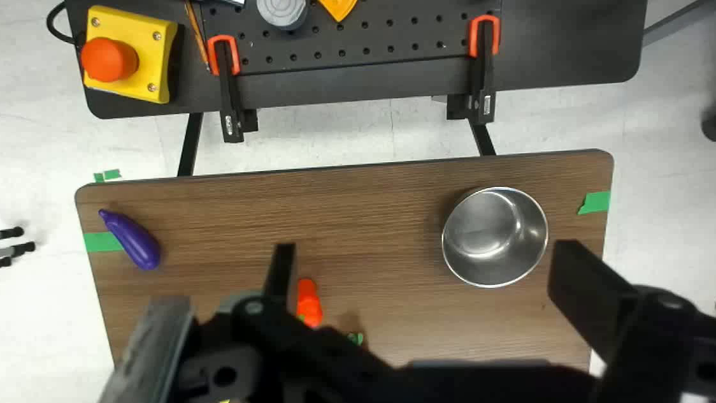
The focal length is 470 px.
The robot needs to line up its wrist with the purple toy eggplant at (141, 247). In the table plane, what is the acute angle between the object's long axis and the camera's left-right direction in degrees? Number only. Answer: 53
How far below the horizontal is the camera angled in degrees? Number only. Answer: 73
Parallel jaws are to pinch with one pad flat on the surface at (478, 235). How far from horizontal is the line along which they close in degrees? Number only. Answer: 86
